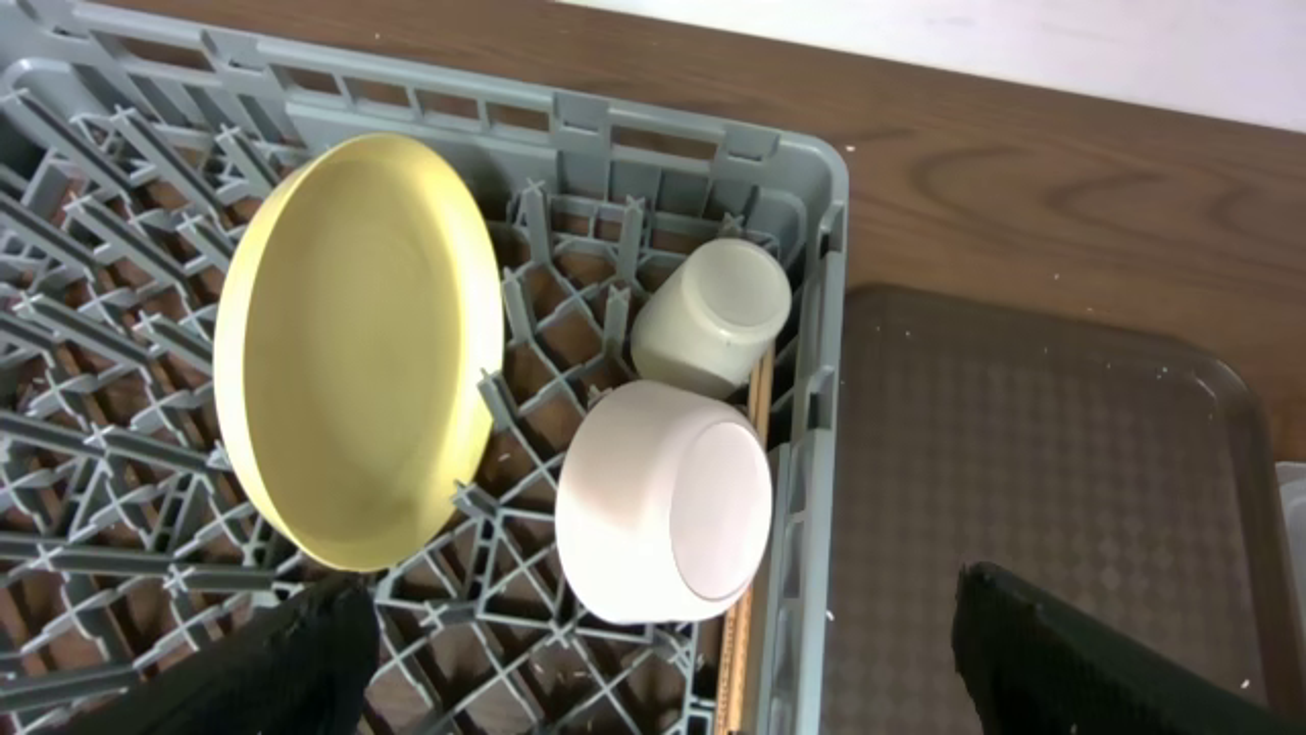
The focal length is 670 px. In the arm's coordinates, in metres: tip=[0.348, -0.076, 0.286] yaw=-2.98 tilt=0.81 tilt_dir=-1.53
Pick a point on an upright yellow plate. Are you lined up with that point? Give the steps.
Upright yellow plate: at (360, 350)
Going straight down, the gripper lands at: (593, 604)
Error right in the image ≈ -0.108 m
Error up in the image ≈ 0.105 m
Image right, in the arm's axes = (cos(yaw), sin(yaw)) = (cos(-2.98), sin(-2.98)) = (-0.987, -0.161)
Image up, in the arm's axes = (-sin(yaw), cos(yaw)) = (0.161, -0.987)
Move = error right * image right + error up * image up = -0.108 * (-0.987, -0.161) + 0.105 * (0.161, -0.987) = (0.124, -0.086) m
New position = tip + move = (0.348, -0.076) + (0.124, -0.086) = (0.472, -0.162) m
Length of the move = sqrt(0.124^2 + (-0.086)^2) = 0.151 m
Lined up (within 0.02 m)? 0.151 >= 0.02, so no
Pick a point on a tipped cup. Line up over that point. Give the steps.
Tipped cup: at (664, 501)
Going straight down, the gripper lands at: (593, 604)
Error right in the image ≈ 0.026 m
Error up in the image ≈ 0.040 m
Image right, in the arm's axes = (cos(yaw), sin(yaw)) = (cos(-2.98), sin(-2.98)) = (-0.987, -0.161)
Image up, in the arm's axes = (-sin(yaw), cos(yaw)) = (0.161, -0.987)
Move = error right * image right + error up * image up = 0.026 * (-0.987, -0.161) + 0.040 * (0.161, -0.987) = (-0.019, -0.044) m
New position = tip + move = (0.348, -0.076) + (-0.019, -0.044) = (0.329, -0.120) m
Length of the move = sqrt((-0.019)^2 + (-0.044)^2) = 0.048 m
Already lined up (within 0.02 m)? 0.048 >= 0.02, so no
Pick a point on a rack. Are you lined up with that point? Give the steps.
Rack: at (819, 225)
Going straight down, the gripper lands at: (593, 604)
Error right in the image ≈ 0.115 m
Error up in the image ≈ 0.196 m
Image right, in the arm's axes = (cos(yaw), sin(yaw)) = (cos(-2.98), sin(-2.98)) = (-0.987, -0.161)
Image up, in the arm's axes = (-sin(yaw), cos(yaw)) = (0.161, -0.987)
Move = error right * image right + error up * image up = 0.115 * (-0.987, -0.161) + 0.196 * (0.161, -0.987) = (-0.082, -0.212) m
New position = tip + move = (0.348, -0.076) + (-0.082, -0.212) = (0.266, -0.288) m
Length of the move = sqrt((-0.082)^2 + (-0.212)^2) = 0.227 m
Lined up (within 0.02 m)? 0.227 >= 0.02, so no
